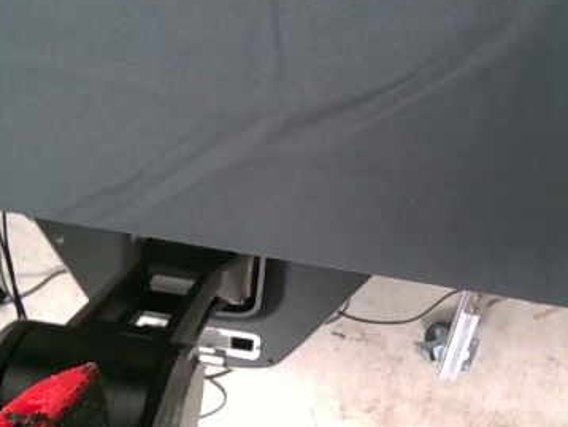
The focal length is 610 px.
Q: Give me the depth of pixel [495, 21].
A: About 0.205m
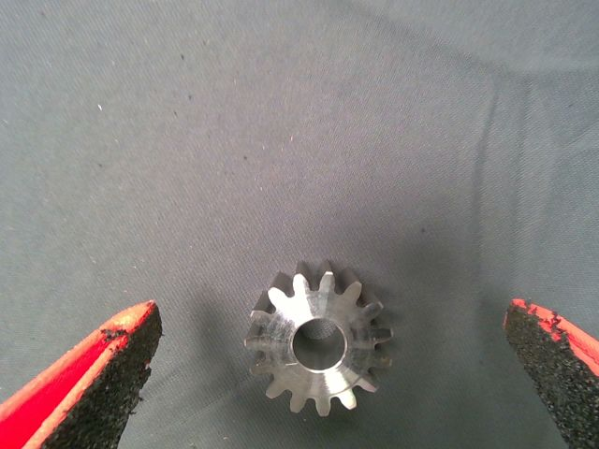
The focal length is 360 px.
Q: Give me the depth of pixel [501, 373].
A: About 0.128m
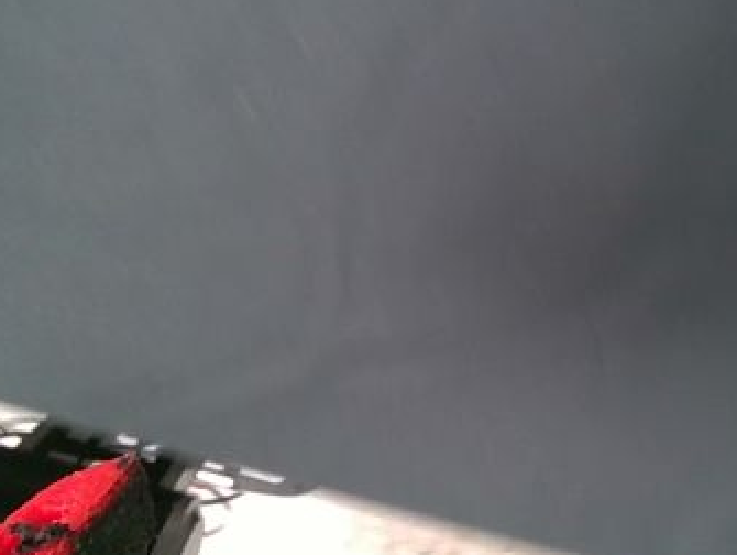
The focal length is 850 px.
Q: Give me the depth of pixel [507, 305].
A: About 0.243m
